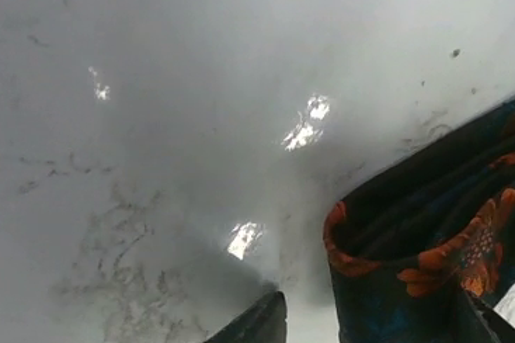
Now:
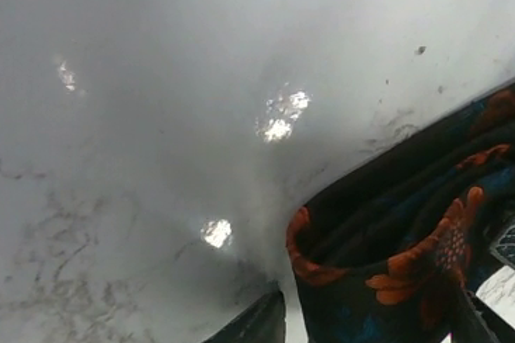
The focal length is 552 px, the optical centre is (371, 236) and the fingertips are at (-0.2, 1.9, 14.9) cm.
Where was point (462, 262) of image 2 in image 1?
[489, 259]
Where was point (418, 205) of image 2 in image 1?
[451, 203]
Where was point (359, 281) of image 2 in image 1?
[390, 273]
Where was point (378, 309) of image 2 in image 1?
[407, 301]
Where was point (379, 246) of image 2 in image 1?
[411, 241]
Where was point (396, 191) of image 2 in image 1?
[429, 189]
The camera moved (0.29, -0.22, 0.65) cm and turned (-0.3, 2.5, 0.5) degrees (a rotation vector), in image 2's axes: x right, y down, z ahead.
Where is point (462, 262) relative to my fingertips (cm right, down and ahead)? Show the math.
Same point in image 1: (489, 259)
Lens distortion: small
Corrected for the turn = (489, 259) rotated by (0.3, -2.5, -0.5) degrees = (464, 255)
Disparity in y = 255 − 262 = -7 px, too small to triangulate
Depth ≈ 15.0 cm
Right of the camera = (x − centre x) × depth / focal length = (462 − 371) × 15.0 / 552 = 2.5 cm
Down from the camera = (y − centre y) × depth / focal length = (262 − 236) × 15.0 / 552 = 0.7 cm
From the fingertips = (right, down, depth) − fingertips = (2.5, 0.7, 15.0) − (-0.2, 1.9, 14.9) = (2.7, -1.2, 0.1) cm
Is that point where the fingertips would close? maybe
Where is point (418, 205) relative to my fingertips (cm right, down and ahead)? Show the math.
Same point in image 1: (451, 203)
Lens distortion: small
Corrected for the turn = (451, 203) rotated by (0.3, -2.5, -0.5) degrees = (426, 200)
Disparity in x = 426 − 418 = 8 px, too small to triangulate
Depth ≈ 15.0 cm
Right of the camera = (x − centre x) × depth / focal length = (418 − 371) × 15.0 / 552 = 1.3 cm
Down from the camera = (y − centre y) × depth / focal length = (205 − 236) × 15.0 / 552 = -0.8 cm
From the fingertips = (right, down, depth) − fingertips = (1.3, -0.8, 15.0) − (-0.2, 1.9, 14.9) = (1.5, -2.7, 0.1) cm
Is that point where the fingertips would close? no
